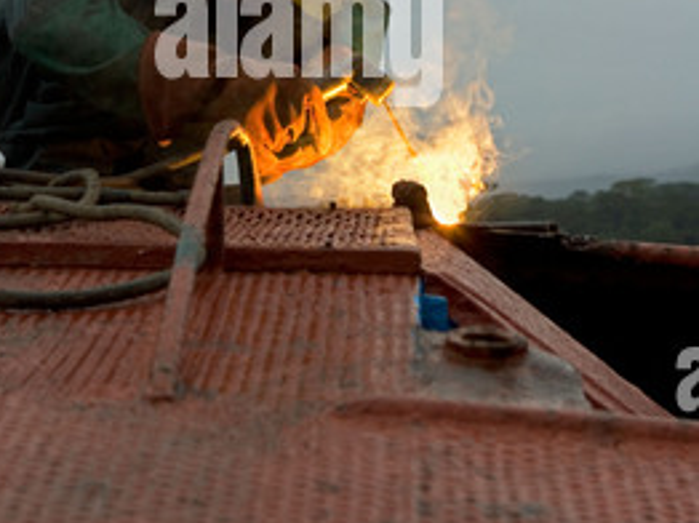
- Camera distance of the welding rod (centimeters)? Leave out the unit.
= 208
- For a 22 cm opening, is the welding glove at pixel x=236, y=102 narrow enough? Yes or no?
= yes
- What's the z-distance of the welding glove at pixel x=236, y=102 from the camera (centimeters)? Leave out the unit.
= 170
